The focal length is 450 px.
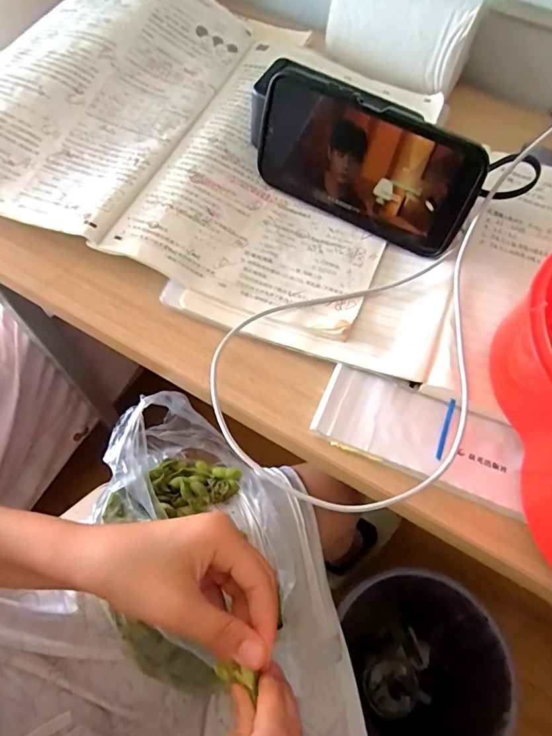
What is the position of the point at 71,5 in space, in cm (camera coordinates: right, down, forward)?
(-19.6, -34.7, 45.1)

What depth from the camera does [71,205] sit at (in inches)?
13.85

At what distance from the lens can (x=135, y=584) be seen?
0.236 metres

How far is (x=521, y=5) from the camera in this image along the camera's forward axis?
423 millimetres

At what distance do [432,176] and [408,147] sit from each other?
26 mm

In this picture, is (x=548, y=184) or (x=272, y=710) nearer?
(x=272, y=710)

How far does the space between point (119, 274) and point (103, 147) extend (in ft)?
0.407

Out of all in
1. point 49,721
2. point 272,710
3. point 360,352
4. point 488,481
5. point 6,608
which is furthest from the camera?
point 6,608

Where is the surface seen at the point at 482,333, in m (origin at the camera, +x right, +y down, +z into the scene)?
(0.145, -0.024, 0.312)

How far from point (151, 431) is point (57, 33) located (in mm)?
374

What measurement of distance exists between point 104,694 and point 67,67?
1.860 ft

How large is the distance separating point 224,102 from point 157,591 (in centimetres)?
40.3

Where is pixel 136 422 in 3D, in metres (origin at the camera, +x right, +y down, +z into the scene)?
(-0.132, 0.053, 0.425)

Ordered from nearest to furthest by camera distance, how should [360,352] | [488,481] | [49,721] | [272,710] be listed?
[272,710] < [488,481] < [360,352] < [49,721]

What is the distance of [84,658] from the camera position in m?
0.400

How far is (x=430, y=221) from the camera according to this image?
1.089 ft

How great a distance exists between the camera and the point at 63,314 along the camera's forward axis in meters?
0.351

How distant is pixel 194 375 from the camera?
1.038 ft

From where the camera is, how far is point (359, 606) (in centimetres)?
92.3

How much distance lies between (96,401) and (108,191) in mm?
526

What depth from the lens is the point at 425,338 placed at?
309 millimetres

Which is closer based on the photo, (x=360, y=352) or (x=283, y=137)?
(x=360, y=352)

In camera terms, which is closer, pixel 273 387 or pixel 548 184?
pixel 273 387
